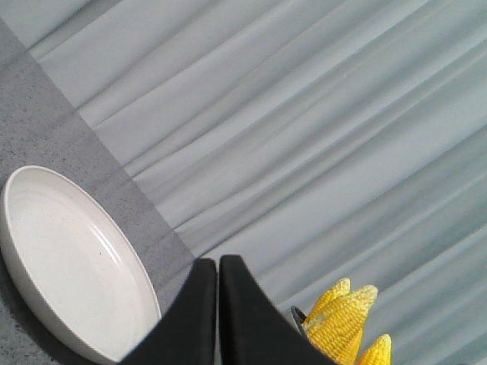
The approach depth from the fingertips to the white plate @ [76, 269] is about 0.22 meters.
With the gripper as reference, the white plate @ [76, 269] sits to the left.
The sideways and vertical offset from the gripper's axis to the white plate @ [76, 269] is 0.12 meters to the left and 0.14 meters down.
